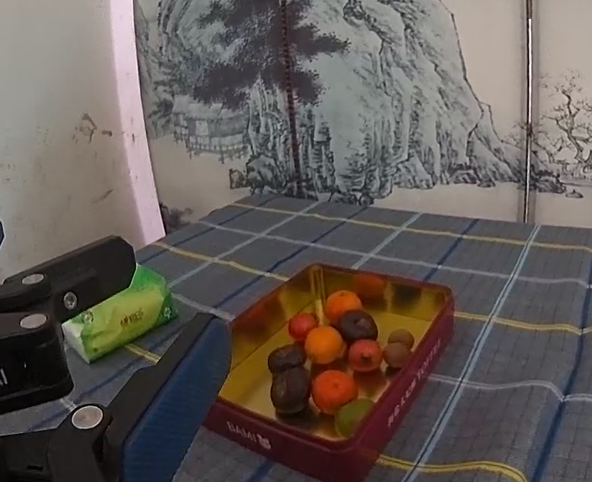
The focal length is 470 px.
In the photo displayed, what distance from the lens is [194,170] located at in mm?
1201

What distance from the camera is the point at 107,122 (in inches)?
48.57

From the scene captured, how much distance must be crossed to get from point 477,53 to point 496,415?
652 millimetres

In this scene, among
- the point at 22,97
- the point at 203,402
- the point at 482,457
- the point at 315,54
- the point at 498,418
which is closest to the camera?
the point at 203,402

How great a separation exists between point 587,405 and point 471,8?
0.69 m

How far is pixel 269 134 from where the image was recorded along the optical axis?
103.8 centimetres

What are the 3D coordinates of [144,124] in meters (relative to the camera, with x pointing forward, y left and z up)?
(1.236, 0.433, 0.304)

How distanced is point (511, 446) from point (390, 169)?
69.1 cm

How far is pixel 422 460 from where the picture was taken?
322 millimetres

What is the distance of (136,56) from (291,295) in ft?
3.08

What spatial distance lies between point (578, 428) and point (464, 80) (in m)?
0.66

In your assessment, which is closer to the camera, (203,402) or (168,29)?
(203,402)

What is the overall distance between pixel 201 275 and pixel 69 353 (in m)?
0.23

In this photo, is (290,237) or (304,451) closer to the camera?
(304,451)

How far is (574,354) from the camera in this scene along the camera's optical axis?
15.42 inches

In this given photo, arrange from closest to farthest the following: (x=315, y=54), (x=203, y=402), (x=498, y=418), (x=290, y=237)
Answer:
1. (x=203, y=402)
2. (x=498, y=418)
3. (x=290, y=237)
4. (x=315, y=54)

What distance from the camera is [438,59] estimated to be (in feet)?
2.60

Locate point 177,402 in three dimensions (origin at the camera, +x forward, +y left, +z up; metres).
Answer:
(0.092, 0.026, -0.033)

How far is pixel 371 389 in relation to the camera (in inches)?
16.09

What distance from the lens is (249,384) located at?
0.44 m

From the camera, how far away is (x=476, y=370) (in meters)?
0.41

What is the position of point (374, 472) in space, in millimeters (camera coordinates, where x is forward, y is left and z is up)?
(322, -49, -175)

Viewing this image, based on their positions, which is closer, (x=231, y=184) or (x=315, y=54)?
(x=315, y=54)
